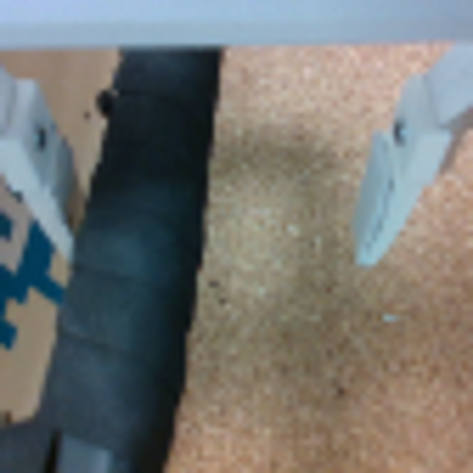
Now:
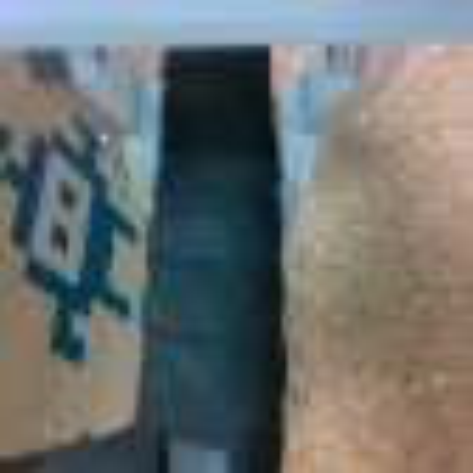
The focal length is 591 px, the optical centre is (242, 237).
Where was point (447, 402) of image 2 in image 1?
out of view
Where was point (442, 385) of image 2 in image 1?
out of view
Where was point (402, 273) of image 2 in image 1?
[456, 278]
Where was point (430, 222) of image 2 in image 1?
out of view
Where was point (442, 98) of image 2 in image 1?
out of view
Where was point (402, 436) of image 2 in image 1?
[448, 441]
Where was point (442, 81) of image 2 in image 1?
out of view
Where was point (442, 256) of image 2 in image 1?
out of view
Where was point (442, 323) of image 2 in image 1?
out of view
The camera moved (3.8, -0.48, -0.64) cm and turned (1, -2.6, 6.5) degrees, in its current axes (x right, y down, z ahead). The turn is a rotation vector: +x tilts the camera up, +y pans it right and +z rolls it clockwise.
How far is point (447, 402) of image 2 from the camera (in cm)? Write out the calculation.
In image 1: out of view, so can't triangulate
Estimated depth: about 24.4 cm
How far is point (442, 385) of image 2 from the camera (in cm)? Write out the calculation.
In image 1: out of view, so can't triangulate
Estimated depth: about 24.8 cm
